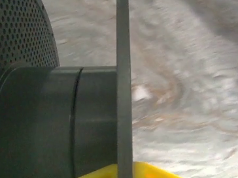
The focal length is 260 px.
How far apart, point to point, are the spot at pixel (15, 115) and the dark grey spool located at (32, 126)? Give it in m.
0.011 meters.
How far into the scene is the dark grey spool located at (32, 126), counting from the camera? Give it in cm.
13.4 centimeters.
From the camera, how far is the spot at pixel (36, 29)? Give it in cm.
16.8 centimeters.
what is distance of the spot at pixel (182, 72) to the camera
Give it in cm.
31.9 centimeters.
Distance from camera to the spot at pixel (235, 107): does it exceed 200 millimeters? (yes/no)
Yes.
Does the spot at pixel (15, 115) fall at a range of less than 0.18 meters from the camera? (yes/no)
Yes.
